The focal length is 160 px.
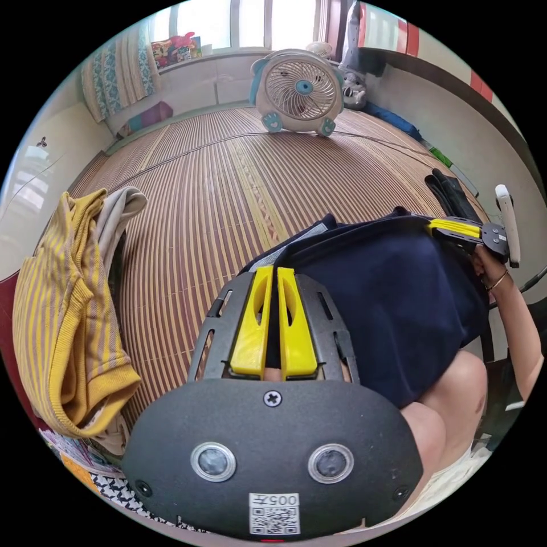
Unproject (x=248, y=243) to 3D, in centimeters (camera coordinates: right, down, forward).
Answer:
(-4.1, -5.0, 23.2)

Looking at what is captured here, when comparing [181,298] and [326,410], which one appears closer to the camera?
[326,410]

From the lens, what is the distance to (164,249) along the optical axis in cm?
22.7

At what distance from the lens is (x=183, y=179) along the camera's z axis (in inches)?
12.04

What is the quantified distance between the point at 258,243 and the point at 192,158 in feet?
1.251

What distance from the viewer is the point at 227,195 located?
0.891 feet

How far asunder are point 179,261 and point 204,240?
51 millimetres

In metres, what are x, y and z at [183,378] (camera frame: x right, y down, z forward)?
(-0.118, 0.130, 0.161)

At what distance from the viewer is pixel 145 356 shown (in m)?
0.167

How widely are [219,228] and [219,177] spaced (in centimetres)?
15.3

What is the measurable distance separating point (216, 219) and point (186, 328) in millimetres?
175

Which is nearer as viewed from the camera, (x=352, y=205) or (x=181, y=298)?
(x=181, y=298)

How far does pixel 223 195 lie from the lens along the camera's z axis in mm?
271

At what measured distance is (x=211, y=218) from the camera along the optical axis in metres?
0.249

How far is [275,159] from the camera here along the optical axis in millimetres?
333

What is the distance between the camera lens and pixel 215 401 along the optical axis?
4.4 cm

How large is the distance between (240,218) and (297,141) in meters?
0.385

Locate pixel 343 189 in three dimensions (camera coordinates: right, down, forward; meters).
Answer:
(0.146, -0.189, 0.299)

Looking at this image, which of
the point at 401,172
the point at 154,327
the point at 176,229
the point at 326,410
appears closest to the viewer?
the point at 326,410

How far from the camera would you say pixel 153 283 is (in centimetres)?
20.6

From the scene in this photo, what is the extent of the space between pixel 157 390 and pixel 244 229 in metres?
0.274

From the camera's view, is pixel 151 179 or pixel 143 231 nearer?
pixel 143 231

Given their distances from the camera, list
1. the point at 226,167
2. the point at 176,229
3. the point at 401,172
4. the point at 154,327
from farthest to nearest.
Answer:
1. the point at 401,172
2. the point at 226,167
3. the point at 176,229
4. the point at 154,327
